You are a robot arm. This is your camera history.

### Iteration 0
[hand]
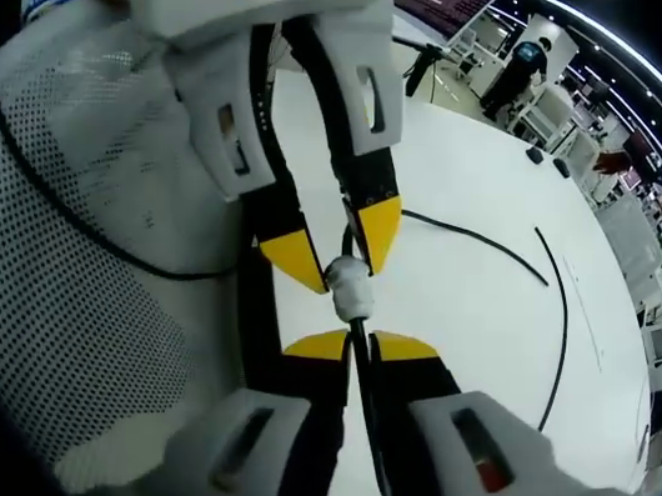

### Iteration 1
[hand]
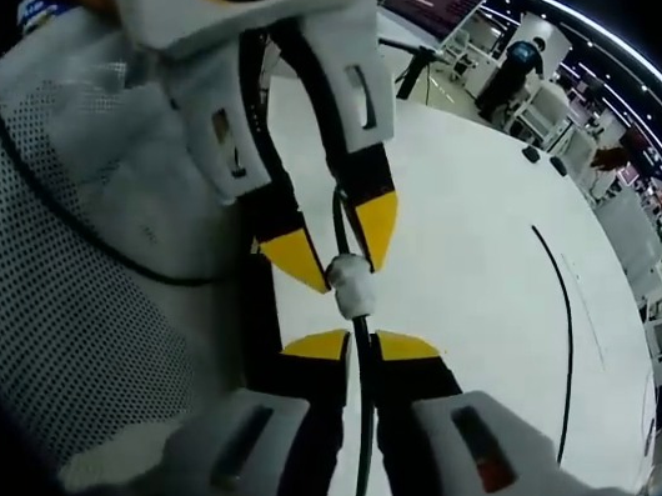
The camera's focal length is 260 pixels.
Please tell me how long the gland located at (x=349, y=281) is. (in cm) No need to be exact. 3
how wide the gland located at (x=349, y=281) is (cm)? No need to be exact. 2
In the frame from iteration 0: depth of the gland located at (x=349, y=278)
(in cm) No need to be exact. 12
